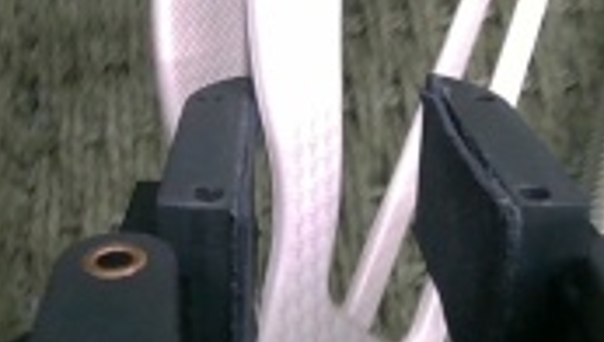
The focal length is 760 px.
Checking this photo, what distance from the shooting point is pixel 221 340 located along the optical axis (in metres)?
0.077

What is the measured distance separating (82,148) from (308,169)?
0.111m

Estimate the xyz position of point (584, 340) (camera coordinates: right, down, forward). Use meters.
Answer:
(0.026, 0.015, 0.073)

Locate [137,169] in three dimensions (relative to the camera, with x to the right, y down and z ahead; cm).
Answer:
(-4.1, -0.1, 18.7)

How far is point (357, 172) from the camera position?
0.195 metres

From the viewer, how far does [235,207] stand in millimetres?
74

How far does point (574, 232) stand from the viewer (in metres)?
0.074

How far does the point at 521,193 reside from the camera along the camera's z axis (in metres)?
0.075

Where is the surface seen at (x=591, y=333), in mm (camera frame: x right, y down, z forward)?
(25, 14, 70)

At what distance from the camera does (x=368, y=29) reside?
0.205 metres

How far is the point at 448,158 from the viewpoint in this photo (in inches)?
3.43

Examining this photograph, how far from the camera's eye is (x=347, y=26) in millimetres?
205

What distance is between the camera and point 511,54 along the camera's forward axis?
0.679ft

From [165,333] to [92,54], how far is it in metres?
0.149
